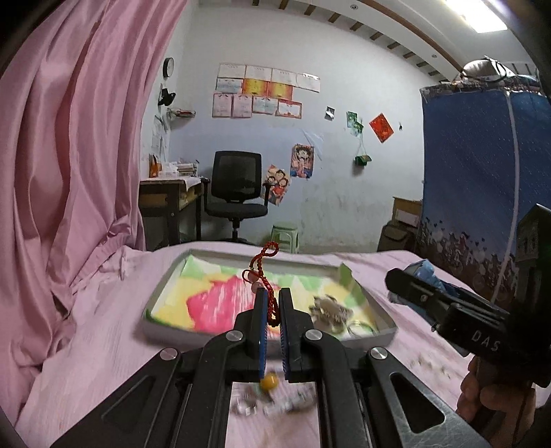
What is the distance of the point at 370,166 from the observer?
2330 mm

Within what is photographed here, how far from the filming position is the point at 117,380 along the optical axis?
13.3cm

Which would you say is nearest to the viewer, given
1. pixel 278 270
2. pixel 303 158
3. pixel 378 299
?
pixel 378 299

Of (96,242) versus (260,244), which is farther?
(260,244)

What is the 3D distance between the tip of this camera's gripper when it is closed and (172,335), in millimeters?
149

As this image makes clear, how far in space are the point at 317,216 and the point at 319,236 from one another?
0.24m

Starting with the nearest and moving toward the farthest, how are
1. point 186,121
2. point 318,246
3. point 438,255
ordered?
point 438,255
point 186,121
point 318,246

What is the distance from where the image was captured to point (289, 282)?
1.422 ft

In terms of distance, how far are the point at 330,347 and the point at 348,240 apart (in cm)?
264.2

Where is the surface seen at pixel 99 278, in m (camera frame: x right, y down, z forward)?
(-0.552, 0.122, 0.500)

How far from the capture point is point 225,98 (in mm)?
1799

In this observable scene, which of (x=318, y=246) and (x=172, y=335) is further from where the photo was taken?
(x=318, y=246)

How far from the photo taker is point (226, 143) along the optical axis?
1.95m

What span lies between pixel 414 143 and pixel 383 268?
2.94 m

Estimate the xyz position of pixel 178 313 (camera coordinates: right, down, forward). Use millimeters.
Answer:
(-133, 103, 267)

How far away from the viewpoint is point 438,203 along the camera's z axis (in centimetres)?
107.7

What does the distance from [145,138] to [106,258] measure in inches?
41.58

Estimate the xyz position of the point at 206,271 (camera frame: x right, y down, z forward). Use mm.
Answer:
(-132, 61, 407)

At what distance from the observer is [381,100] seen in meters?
2.11

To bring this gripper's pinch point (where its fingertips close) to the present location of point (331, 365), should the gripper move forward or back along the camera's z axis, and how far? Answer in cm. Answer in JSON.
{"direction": "back", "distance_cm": 7.1}

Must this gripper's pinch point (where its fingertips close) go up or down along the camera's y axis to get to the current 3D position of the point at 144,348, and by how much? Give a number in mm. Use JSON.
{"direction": "down", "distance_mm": 91}

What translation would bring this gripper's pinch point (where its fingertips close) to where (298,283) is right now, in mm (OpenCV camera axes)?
(54, 54, 302)

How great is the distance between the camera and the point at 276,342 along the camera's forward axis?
0.722 feet

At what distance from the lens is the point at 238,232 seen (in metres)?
2.21

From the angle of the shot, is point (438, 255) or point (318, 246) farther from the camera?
point (318, 246)

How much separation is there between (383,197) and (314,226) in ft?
3.51

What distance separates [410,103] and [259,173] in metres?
2.67
